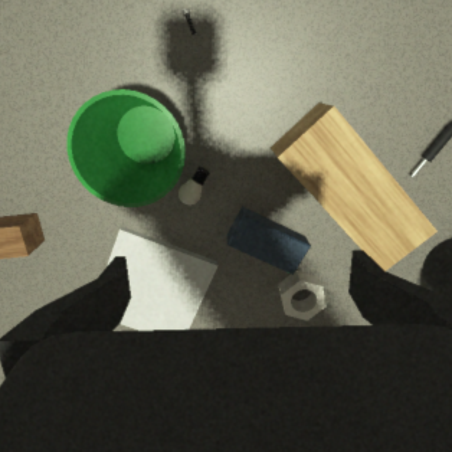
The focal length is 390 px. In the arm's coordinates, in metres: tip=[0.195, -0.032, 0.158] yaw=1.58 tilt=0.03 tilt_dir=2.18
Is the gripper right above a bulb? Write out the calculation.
Bulb: at (193, 187)
Where the gripper would land: (227, 175)
Error right in the picture ≈ -0.029 m
Error up in the picture ≈ -0.006 m
Picture right, in the arm's axes = (cos(yaw), sin(yaw)) = (cos(1.58), sin(1.58)) = (-0.009, 1.000)
Picture up, in the arm's axes = (-sin(yaw), cos(yaw)) = (-1.000, -0.009)
Move = error right * picture right + error up * picture up = -0.029 * (-0.009, 1.000) + (-0.006) * (-1.000, -0.009) = (0.006, -0.029) m
Target = tip + move = (0.195, -0.032) + (0.006, -0.029) = (0.201, -0.061) m
Length of the move = sqrt(0.006^2 + (-0.029)^2) = 0.030 m
Lined up (within 0.02 m)? 0.030 >= 0.02, so no
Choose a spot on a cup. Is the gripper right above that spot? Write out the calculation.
Cup: at (125, 148)
Where the gripper would land: (227, 175)
Error right in the picture ≈ -0.085 m
Error up in the picture ≈ 0.027 m
Picture right, in the arm's axes = (cos(yaw), sin(yaw)) = (cos(1.58), sin(1.58)) = (-0.009, 1.000)
Picture up, in the arm's axes = (-sin(yaw), cos(yaw)) = (-1.000, -0.009)
Move = error right * picture right + error up * picture up = -0.085 * (-0.009, 1.000) + 0.027 * (-1.000, -0.009) = (-0.026, -0.085) m
Target = tip + move = (0.195, -0.032) + (-0.026, -0.085) = (0.169, -0.117) m
Length of the move = sqrt((-0.026)^2 + (-0.085)^2) = 0.089 m
Lined up (within 0.02 m)? 0.089 >= 0.02, so no
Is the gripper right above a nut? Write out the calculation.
Nut: at (305, 304)
Where the gripper would land: (227, 175)
Error right in the picture ≈ 0.072 m
Error up in the picture ≈ -0.129 m
Picture right, in the arm's axes = (cos(yaw), sin(yaw)) = (cos(1.58), sin(1.58)) = (-0.009, 1.000)
Picture up, in the arm's axes = (-sin(yaw), cos(yaw)) = (-1.000, -0.009)
Move = error right * picture right + error up * picture up = 0.072 * (-0.009, 1.000) + (-0.129) * (-1.000, -0.009) = (0.128, 0.073) m
Target = tip + move = (0.195, -0.032) + (0.128, 0.073) = (0.323, 0.041) m
Length of the move = sqrt(0.128^2 + 0.073^2) = 0.147 m
Lined up (within 0.02 m)? 0.147 >= 0.02, so no
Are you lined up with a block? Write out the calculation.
Block: at (268, 241)
Where the gripper would land: (227, 175)
Error right in the picture ≈ 0.034 m
Error up in the picture ≈ -0.053 m
Picture right, in the arm's axes = (cos(yaw), sin(yaw)) = (cos(1.58), sin(1.58)) = (-0.009, 1.000)
Picture up, in the arm's axes = (-sin(yaw), cos(yaw)) = (-1.000, -0.009)
Move = error right * picture right + error up * picture up = 0.034 * (-0.009, 1.000) + (-0.053) * (-1.000, -0.009) = (0.053, 0.034) m
Target = tip + move = (0.195, -0.032) + (0.053, 0.034) = (0.248, 0.002) m
Length of the move = sqrt(0.053^2 + 0.034^2) = 0.063 m
Lined up (within 0.02 m)? 0.063 >= 0.02, so no
